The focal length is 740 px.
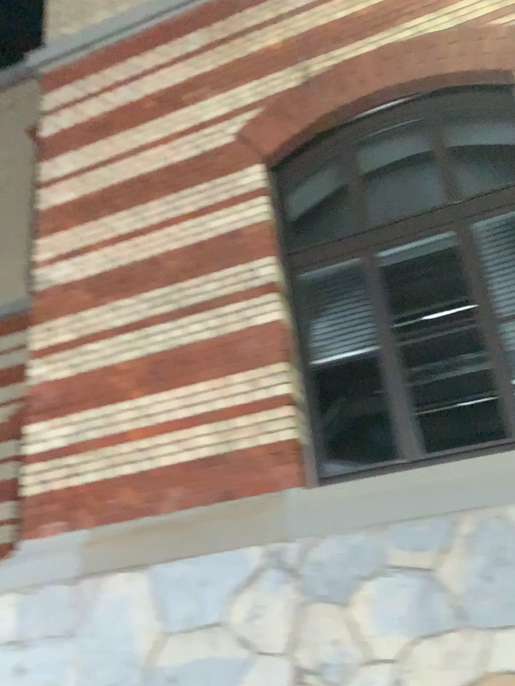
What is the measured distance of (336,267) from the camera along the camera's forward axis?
4.90 m

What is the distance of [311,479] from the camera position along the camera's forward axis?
13.8 feet

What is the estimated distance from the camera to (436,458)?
4136mm

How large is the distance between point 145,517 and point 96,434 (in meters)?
0.72

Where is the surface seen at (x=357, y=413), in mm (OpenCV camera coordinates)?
(597, 424, 4477)

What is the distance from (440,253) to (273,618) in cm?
242

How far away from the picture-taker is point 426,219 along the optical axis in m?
4.84

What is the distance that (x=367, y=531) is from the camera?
12.3ft

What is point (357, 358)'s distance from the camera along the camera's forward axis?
4.59m

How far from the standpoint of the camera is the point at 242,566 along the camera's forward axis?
3909mm

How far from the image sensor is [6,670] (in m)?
4.18

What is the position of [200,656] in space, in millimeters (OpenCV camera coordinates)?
(-292, 1620, 3791)

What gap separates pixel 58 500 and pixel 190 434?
0.99m

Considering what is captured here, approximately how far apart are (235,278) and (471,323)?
151cm

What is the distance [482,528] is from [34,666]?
102 inches

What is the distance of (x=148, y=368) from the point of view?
4855mm

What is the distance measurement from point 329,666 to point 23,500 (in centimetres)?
233

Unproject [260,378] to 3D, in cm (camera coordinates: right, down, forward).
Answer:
(1, 22, 451)
